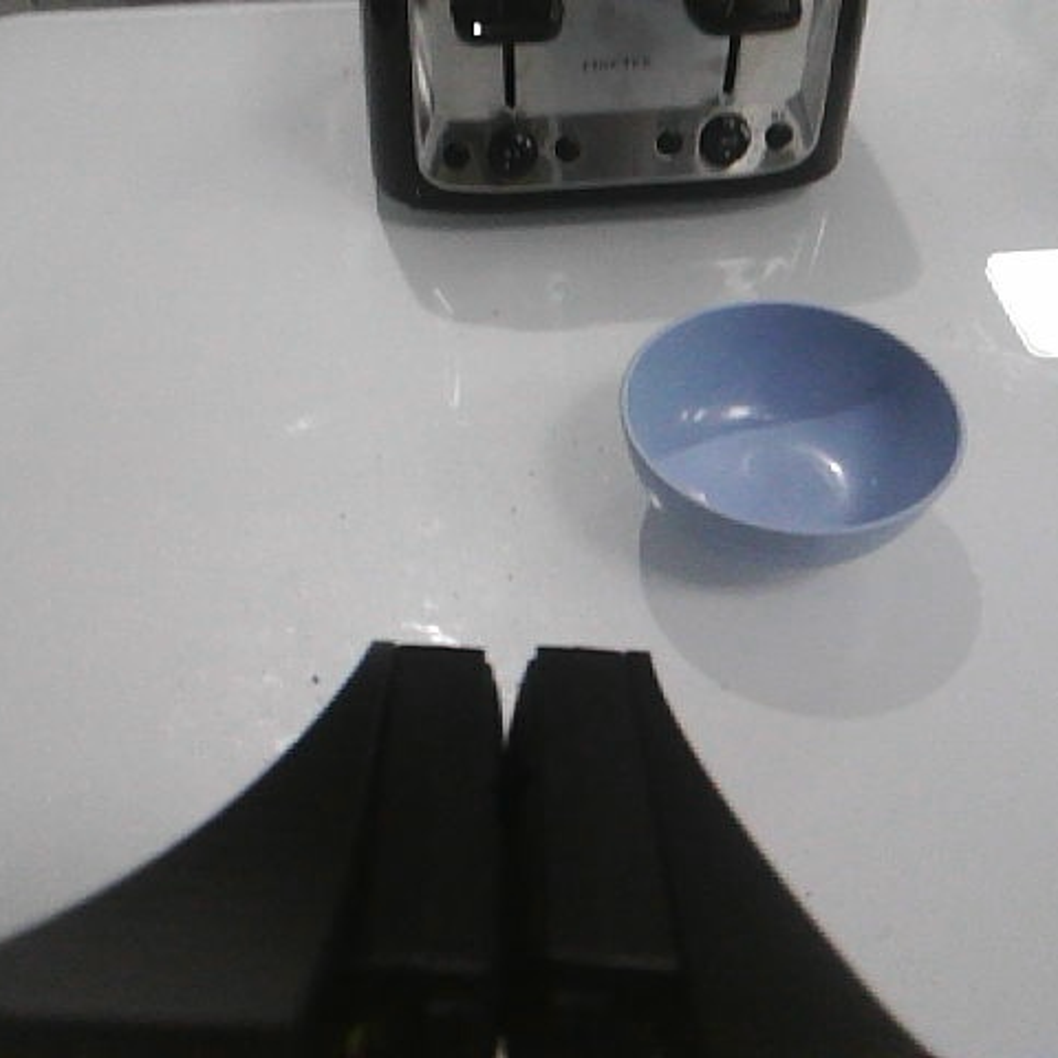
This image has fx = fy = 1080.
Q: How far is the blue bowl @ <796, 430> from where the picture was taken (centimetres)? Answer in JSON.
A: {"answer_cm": 48.6}
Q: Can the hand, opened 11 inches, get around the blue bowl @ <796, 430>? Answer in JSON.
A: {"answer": true}
